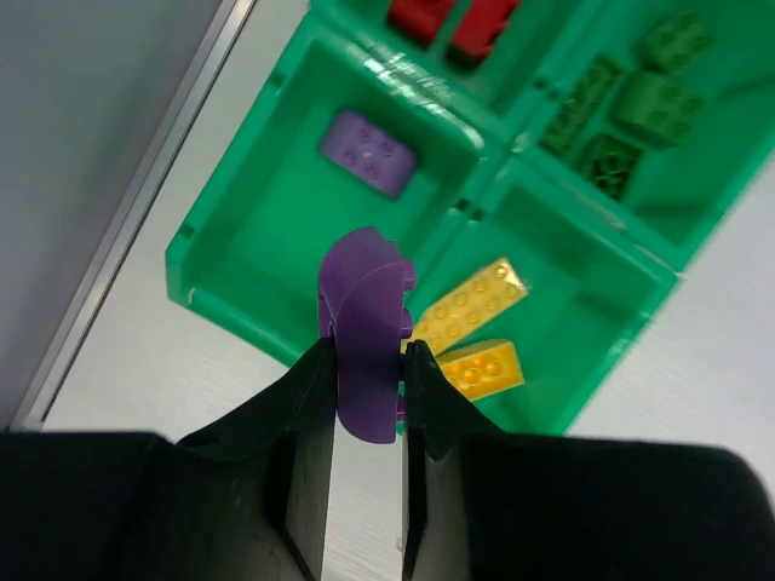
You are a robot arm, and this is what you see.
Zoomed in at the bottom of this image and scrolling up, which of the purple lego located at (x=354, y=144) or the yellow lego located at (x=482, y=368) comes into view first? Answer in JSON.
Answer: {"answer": "the yellow lego"}
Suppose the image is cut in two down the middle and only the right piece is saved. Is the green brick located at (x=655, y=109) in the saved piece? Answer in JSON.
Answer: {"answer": "yes"}
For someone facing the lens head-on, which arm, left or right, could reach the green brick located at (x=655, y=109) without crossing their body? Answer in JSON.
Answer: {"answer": "left"}
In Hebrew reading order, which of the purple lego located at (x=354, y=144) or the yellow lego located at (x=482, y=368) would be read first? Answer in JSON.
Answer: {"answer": "the yellow lego"}
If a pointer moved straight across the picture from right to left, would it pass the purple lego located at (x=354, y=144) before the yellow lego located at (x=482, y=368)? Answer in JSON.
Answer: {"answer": "no"}
